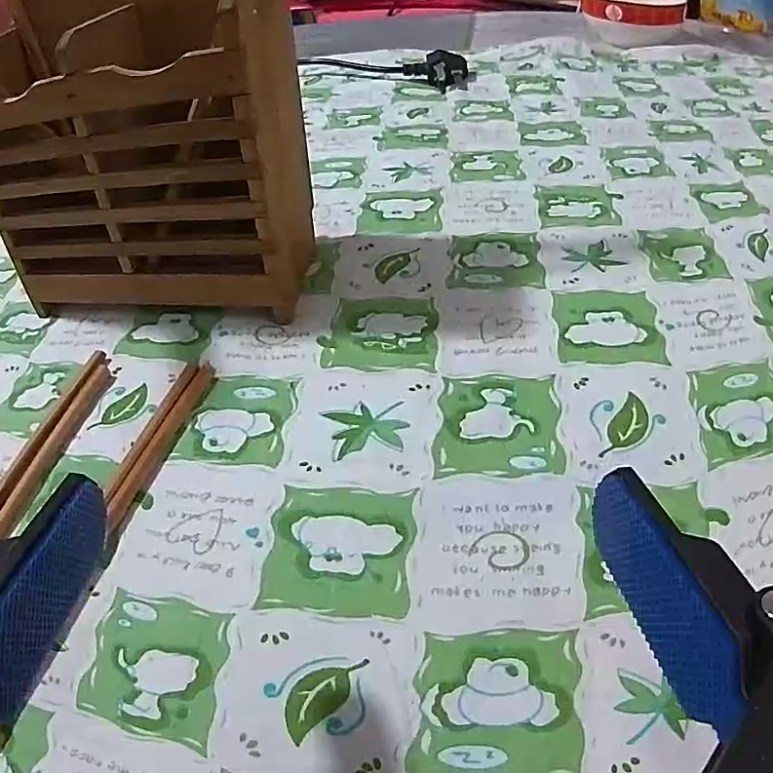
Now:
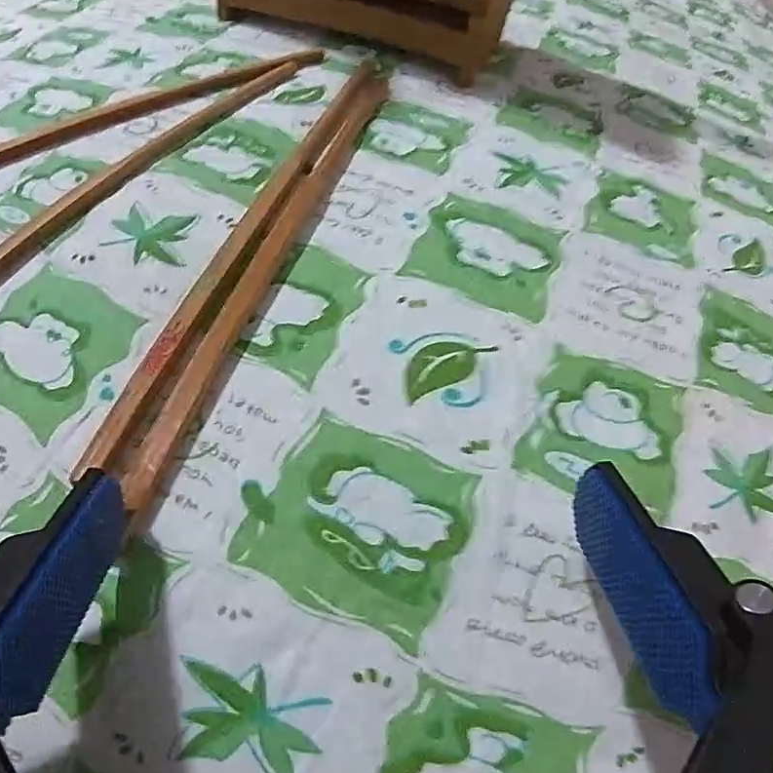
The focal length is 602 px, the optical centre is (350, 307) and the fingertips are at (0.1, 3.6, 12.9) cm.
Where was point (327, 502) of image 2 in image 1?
out of view
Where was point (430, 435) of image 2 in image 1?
[324, 769]
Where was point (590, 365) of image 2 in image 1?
[467, 644]
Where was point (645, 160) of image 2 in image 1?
[491, 343]
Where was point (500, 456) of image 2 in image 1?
[394, 771]
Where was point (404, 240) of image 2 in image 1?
[253, 564]
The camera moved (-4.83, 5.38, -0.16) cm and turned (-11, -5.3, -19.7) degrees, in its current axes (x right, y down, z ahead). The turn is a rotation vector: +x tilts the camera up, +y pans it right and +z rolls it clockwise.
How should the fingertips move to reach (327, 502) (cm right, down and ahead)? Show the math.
Same point in image 1: out of view, so can't triangulate
Depth by eye ≈ 12.6 cm
Right of the camera = (x - centre x) * depth / focal length = (327 - 350) * 12.6 / 602 = -0.5 cm
Down from the camera = (y - centre y) * depth / focal length = (502 - 307) * 12.6 / 602 = 4.1 cm
Offset = (right, down, depth) - fingertips = (-0.5, 4.1, 12.6) - (0.1, 3.6, 12.9) = (-0.6, 0.5, -0.3) cm
Is that point where the fingertips would close? yes
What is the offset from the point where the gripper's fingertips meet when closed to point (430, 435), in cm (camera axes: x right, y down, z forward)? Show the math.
Same point in image 1: (324, 769)
Lens distortion: too large to triangulate
Depth by eye ≈ 14.0 cm
Right of the camera = (x - centre x) * depth / focal length = (430 - 350) * 14.0 / 602 = 1.9 cm
Down from the camera = (y - centre y) * depth / focal length = (435 - 307) * 14.0 / 602 = 3.0 cm
Offset = (right, down, depth) - fingertips = (1.9, 3.0, 14.0) - (0.1, 3.6, 12.9) = (1.8, -0.6, 1.1) cm
Is that point where the fingertips would close? maybe
